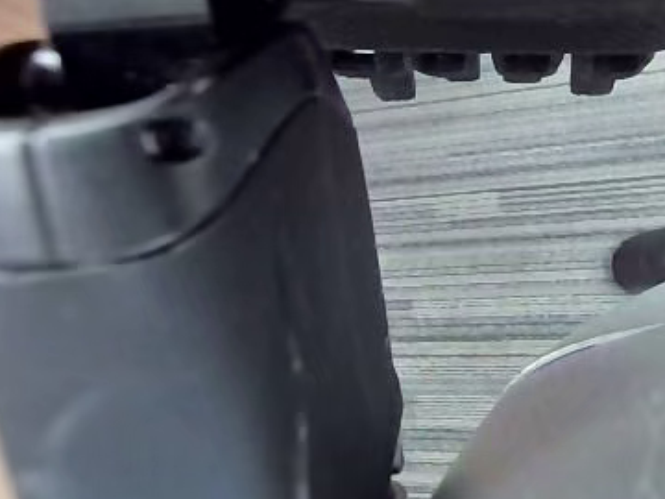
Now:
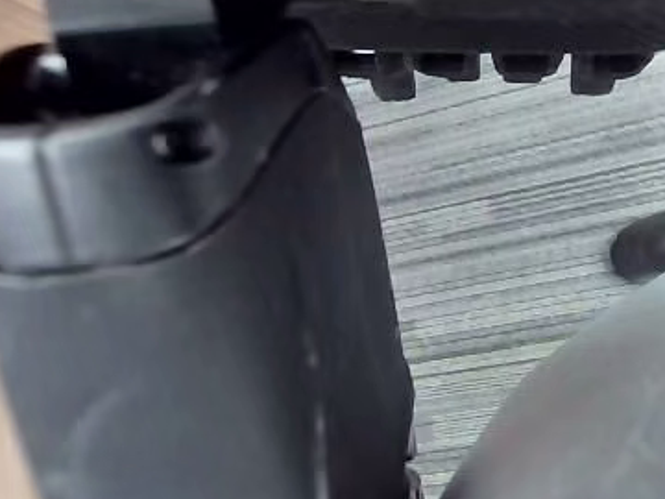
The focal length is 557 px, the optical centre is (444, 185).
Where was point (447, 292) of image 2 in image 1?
[447, 277]
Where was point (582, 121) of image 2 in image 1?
[602, 126]
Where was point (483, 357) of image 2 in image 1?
[473, 345]
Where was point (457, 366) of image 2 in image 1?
[446, 351]
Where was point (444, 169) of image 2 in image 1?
[459, 156]
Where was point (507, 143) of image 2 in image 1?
[525, 139]
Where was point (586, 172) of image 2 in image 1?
[599, 178]
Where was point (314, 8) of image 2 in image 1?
on the gripper
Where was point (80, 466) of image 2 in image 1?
moved
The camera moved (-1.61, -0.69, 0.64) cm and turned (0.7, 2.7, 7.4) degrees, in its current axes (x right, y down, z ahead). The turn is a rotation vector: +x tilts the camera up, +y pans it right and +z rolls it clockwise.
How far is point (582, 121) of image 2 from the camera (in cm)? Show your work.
In image 1: (602, 126)
Lens distortion: small
With the camera's turn undone = (602, 126) rotated by (-0.7, -2.7, -7.4) degrees = (566, 116)
Disparity in x = 566 - 582 = -16 px
Pixels from centre = 566 - 444 = 122 px
Depth = (focal length * move right - pixels from centre * move ahead) / disparity = (557 * (-1.61) - 122 * 0.64) / (-16) = (-896.77 - 78.08) / (-16) = -974.85 / (-16) = 60.9 cm
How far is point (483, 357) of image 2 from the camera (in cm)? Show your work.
In image 1: (473, 345)
Lens distortion: small
With the camera's turn undone = (473, 345) rotated by (-0.7, -2.7, -7.4) degrees = (468, 349)
Disparity in x = 468 - 483 = -15 px
Pixels from centre = 468 - 444 = 24 px
Depth = (focal length * move right - pixels from centre * move ahead) / disparity = (557 * (-1.61) - 24 * 0.64) / (-15) = (-896.77 - 15.36) / (-15) = -912.13 / (-15) = 60.8 cm
